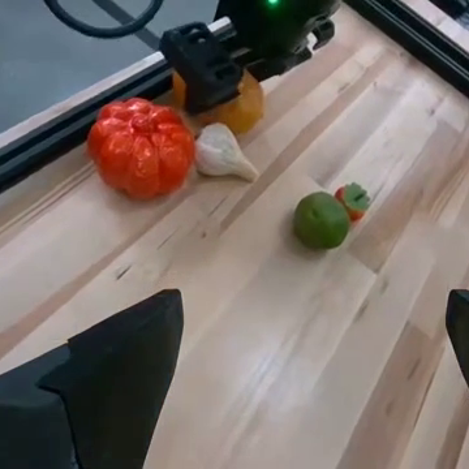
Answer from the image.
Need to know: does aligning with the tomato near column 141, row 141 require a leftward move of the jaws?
Yes.

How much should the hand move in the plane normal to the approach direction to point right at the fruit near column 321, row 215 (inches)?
Right by 0.9 in, down by 1.9 in.

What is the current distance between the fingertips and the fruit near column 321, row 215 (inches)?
Around 9.9 in.

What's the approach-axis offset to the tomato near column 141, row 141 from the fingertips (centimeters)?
Around 22.0 cm.

